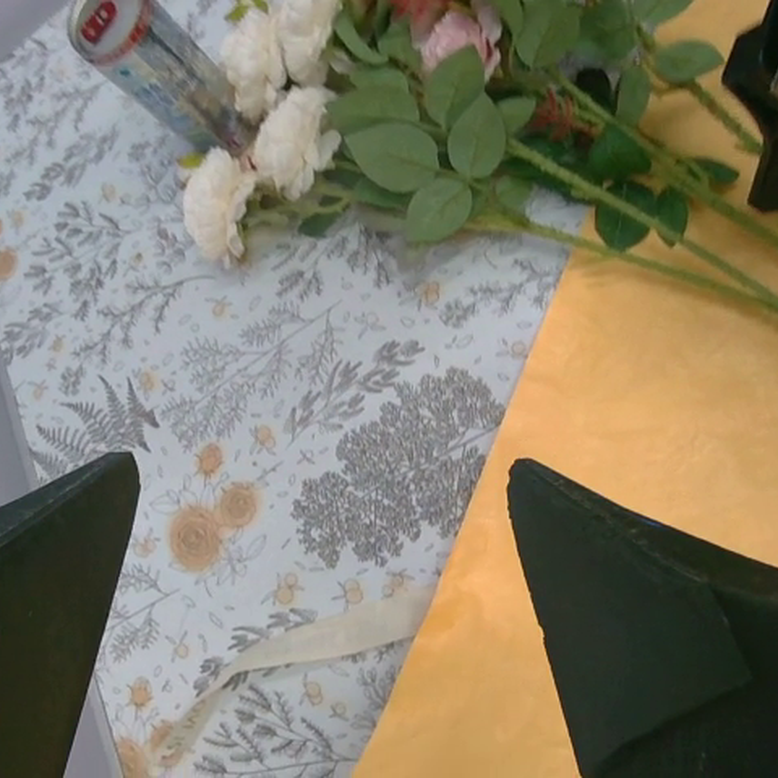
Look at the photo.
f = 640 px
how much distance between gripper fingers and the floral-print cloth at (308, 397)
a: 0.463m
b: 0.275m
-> b
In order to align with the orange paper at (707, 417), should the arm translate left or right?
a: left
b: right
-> b
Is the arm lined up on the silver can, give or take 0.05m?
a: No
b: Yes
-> a
